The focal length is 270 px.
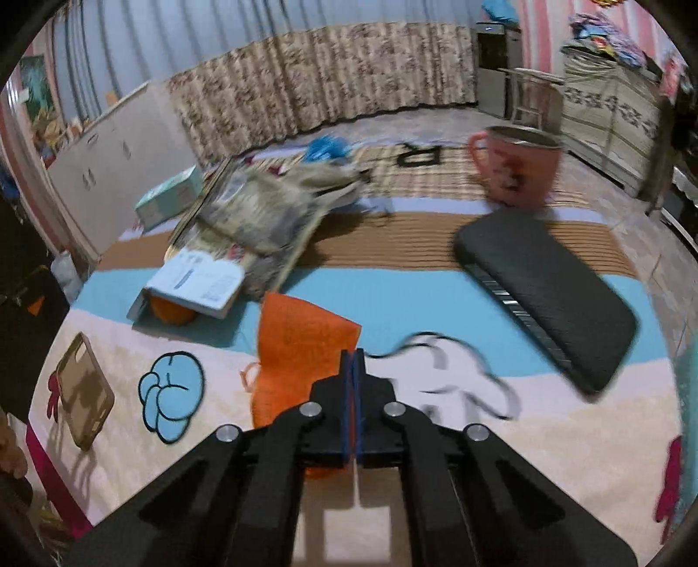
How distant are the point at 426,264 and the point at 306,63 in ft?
7.557

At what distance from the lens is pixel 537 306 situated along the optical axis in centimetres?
13.2

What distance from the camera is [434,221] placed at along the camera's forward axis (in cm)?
22.2

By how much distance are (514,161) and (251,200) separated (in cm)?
22.4

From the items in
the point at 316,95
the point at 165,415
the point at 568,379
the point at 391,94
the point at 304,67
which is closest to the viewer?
the point at 568,379

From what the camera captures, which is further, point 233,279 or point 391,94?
point 391,94

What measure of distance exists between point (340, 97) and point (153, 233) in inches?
88.66

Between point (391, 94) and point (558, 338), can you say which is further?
point (391, 94)

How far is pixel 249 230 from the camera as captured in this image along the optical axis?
19.7cm

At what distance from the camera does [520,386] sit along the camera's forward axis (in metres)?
0.119

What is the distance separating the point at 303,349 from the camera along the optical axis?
13.0 centimetres

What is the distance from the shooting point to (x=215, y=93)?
1517 mm

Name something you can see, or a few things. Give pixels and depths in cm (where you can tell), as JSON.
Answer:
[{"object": "mug", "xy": [516, 170], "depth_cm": 18.3}, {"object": "net bag", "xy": [296, 348]}, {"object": "case", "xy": [549, 296], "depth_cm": 13.4}]

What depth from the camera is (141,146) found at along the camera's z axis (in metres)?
1.097

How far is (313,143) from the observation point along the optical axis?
0.917 ft

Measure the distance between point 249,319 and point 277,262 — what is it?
1.82 inches

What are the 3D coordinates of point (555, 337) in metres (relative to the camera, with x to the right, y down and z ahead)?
(0.118, 0.030, 0.120)

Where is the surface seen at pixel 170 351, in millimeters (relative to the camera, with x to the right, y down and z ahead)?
(-141, 51, 173)
